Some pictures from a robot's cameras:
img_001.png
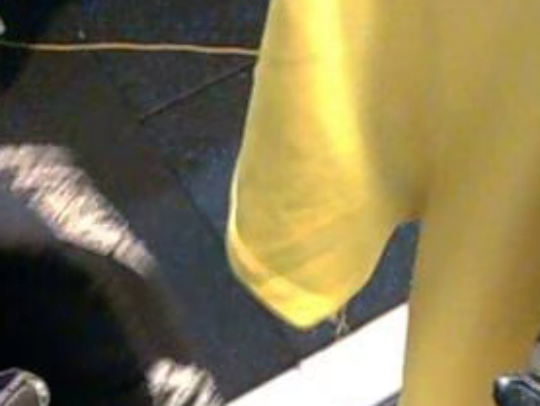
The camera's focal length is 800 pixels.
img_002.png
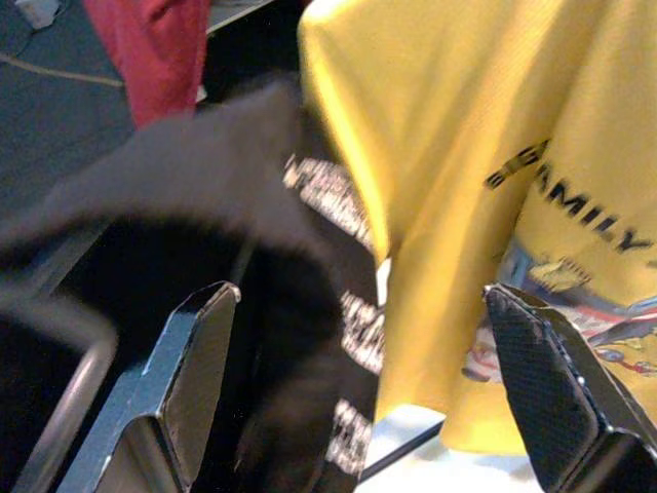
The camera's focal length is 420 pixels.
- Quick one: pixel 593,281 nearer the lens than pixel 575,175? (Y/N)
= N
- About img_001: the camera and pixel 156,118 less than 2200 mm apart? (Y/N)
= Y
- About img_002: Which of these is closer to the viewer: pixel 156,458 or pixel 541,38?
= pixel 156,458
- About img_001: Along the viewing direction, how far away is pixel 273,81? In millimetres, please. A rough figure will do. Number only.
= 347
